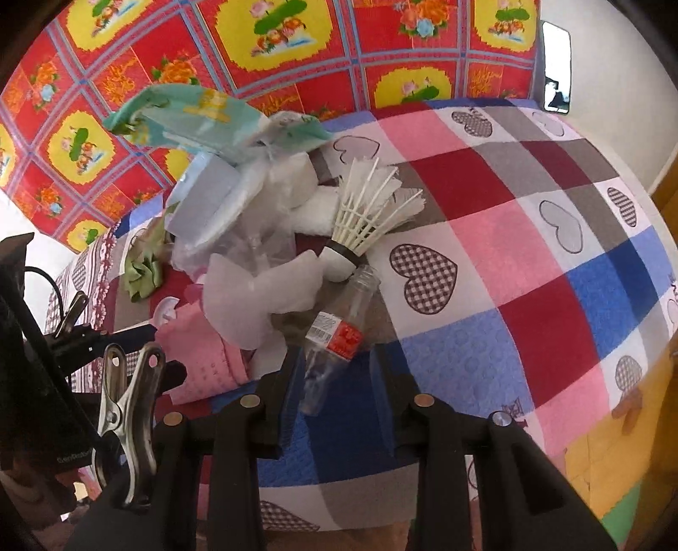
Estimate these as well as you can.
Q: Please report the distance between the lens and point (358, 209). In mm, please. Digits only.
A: 168
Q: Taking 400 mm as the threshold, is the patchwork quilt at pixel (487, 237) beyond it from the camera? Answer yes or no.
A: no
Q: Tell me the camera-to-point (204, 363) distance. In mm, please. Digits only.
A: 167
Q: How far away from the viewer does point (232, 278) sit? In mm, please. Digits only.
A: 147
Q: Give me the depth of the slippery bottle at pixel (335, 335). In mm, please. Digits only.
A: 146
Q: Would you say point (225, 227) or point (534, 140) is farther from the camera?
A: point (534, 140)
